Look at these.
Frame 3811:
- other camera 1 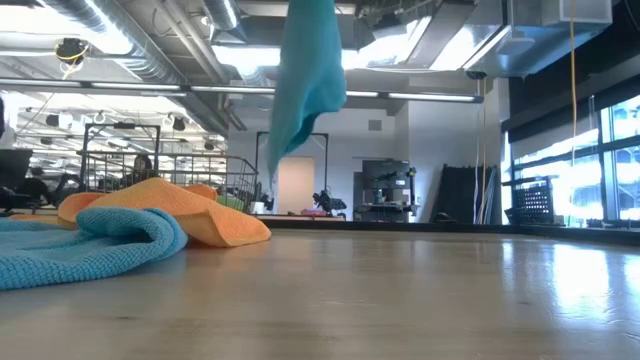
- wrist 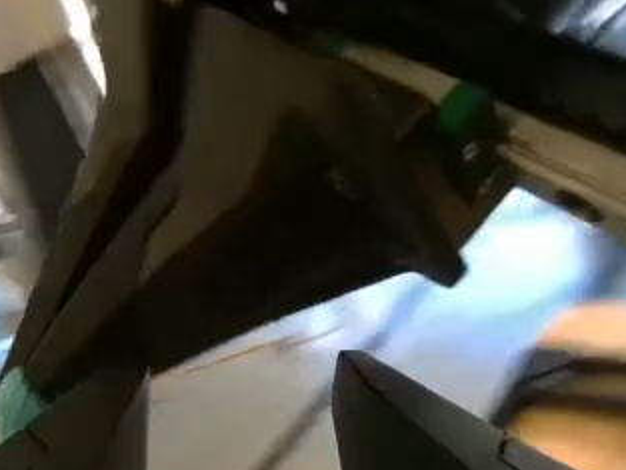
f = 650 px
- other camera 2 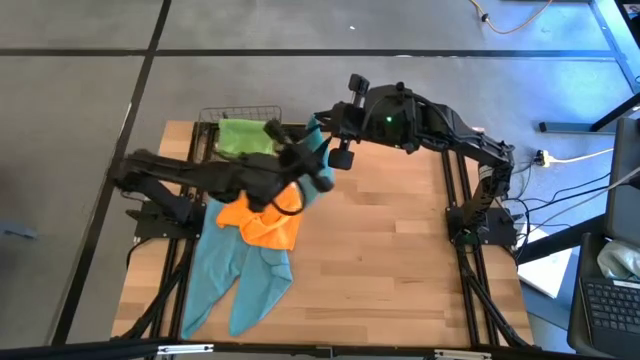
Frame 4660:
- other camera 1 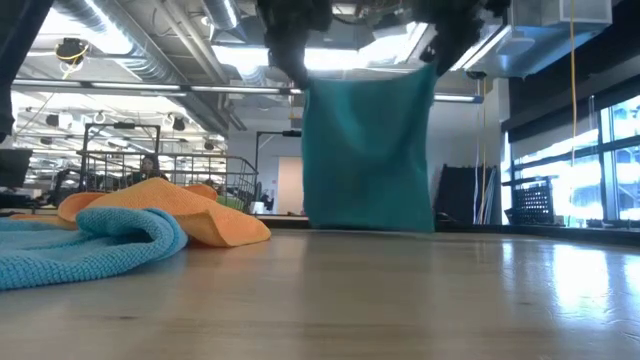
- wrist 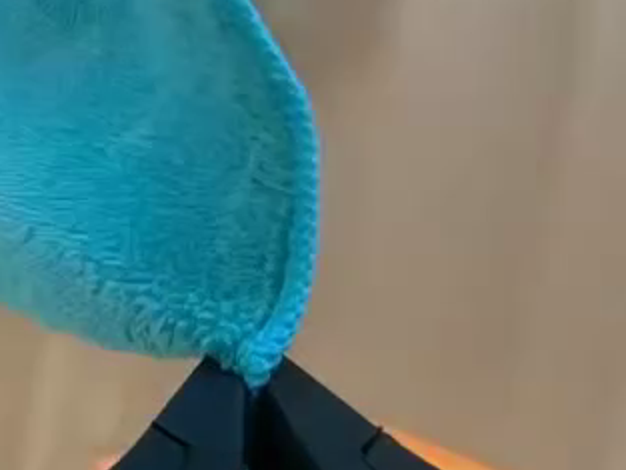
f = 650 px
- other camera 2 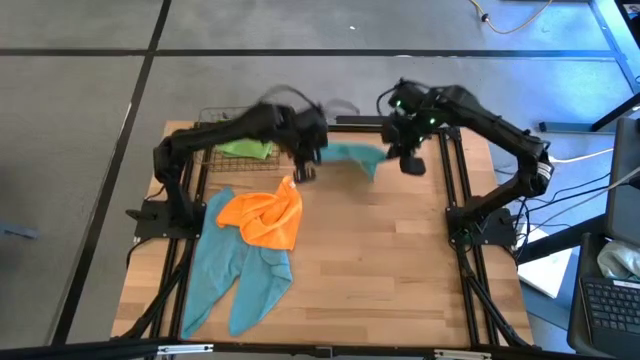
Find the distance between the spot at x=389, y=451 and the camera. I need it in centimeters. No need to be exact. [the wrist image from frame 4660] 7
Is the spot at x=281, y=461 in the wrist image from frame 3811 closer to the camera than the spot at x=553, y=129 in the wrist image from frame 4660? nope
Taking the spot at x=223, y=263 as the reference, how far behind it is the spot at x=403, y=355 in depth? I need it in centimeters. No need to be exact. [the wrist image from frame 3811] 234
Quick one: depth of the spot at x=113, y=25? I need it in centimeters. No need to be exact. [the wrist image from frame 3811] 12
